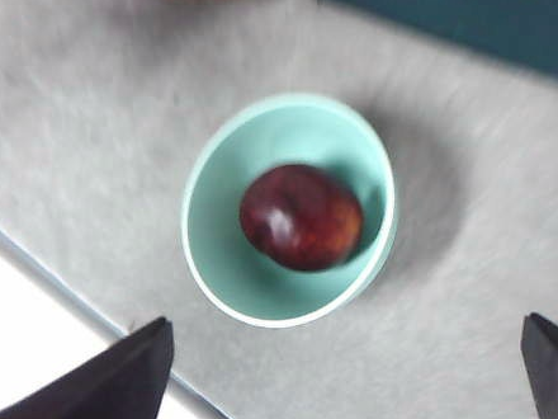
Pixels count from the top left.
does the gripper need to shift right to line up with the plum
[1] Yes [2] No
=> [2]
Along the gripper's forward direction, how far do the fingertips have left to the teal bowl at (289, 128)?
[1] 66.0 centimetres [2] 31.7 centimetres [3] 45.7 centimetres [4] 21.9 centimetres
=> [4]
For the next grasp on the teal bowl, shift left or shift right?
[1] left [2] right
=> [1]
